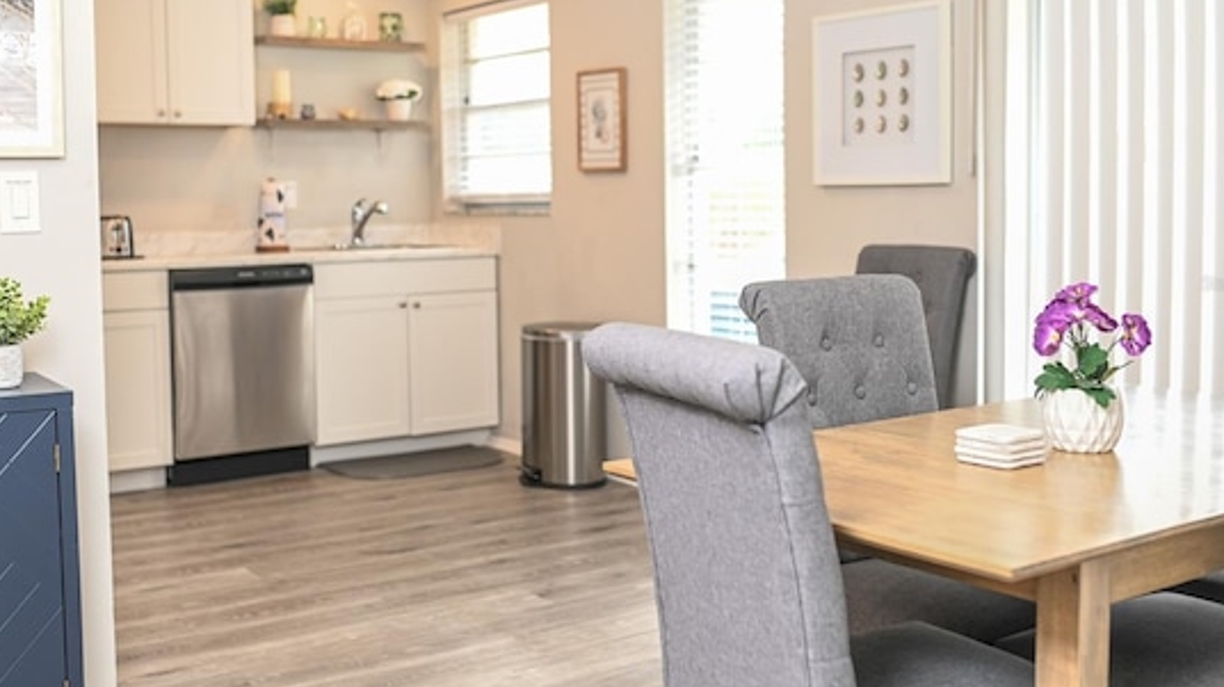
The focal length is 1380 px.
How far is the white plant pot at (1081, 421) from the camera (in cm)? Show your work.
Endpoints: (1042, 421), (1124, 421)
True size ≈ 13.8 cm
Size in pixels = 1124 − 1042 = 82 px
Distance = focal length × true size ÷ size in pixels = 1380 × 13.8 ÷ 82 = 232.2 cm
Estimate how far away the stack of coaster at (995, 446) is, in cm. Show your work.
Endpoints: (954, 443), (1049, 450)
True size ≈ 15.4 cm
Size in pixels = √((1049 − 954)² + (450 − 443)²) = 95 px
Distance = focal length × true size ÷ size in pixels = 1380 × 15.4 ÷ 95 = 223.7 cm
